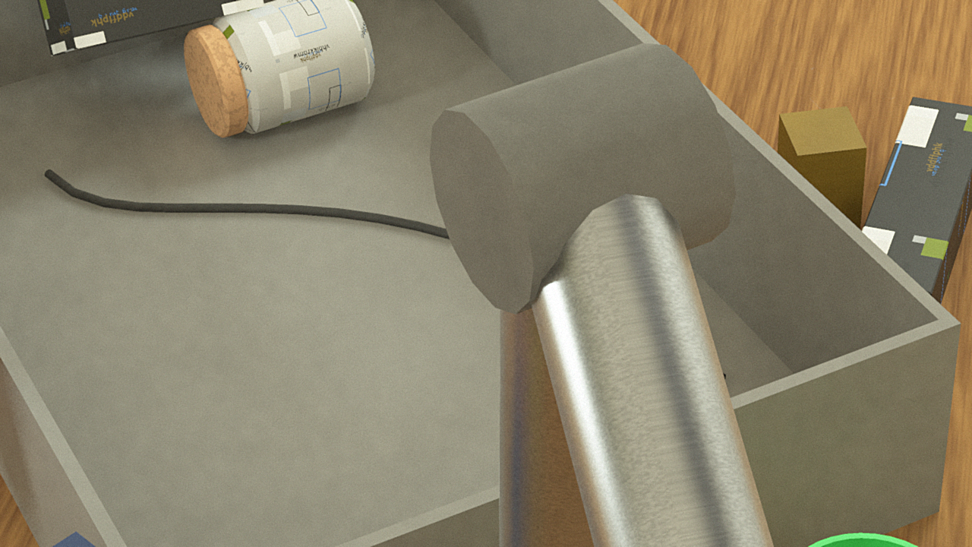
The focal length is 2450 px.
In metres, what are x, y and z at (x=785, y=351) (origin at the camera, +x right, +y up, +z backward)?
(0.158, -0.041, -1.291)

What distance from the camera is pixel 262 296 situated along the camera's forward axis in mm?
1355

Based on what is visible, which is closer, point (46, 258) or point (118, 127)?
point (46, 258)

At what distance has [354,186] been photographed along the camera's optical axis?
4.704 feet

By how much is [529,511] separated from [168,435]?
0.529m

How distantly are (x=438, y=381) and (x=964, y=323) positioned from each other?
28.6 cm

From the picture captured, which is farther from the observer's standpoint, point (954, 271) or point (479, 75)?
point (479, 75)

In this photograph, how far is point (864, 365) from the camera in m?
1.119

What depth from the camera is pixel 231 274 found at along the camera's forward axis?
1.371 meters

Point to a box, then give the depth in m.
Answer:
[926,193], 1.348 m

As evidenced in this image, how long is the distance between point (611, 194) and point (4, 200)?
2.700 ft

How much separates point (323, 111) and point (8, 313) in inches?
9.49

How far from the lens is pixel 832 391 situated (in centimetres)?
111.9

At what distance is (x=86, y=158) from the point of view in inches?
57.66

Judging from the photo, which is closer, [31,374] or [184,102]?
[31,374]

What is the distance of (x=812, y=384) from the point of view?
110.9cm

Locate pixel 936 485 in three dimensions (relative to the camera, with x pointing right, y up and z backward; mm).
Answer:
(220, -103, -1196)

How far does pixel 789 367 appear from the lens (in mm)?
1293
